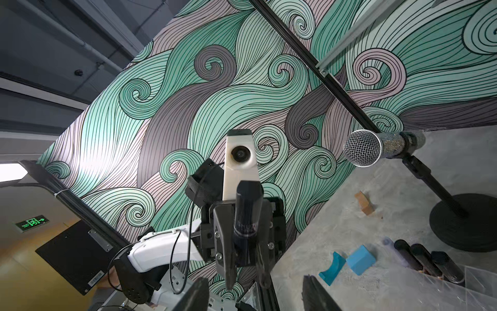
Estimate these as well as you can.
**If someone said the blue block at column 361, row 259 is nearer the camera than the microphone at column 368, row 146, would they be right or wrong?**
wrong

**Scanning this photo from bottom to top, which do you reach first, the blue block at column 361, row 259 or the microphone?**
the blue block

**Lowering the maximum range of a depth filter until one of the blue block at column 361, row 259 or the microphone is dropped, which goes first?**
the blue block

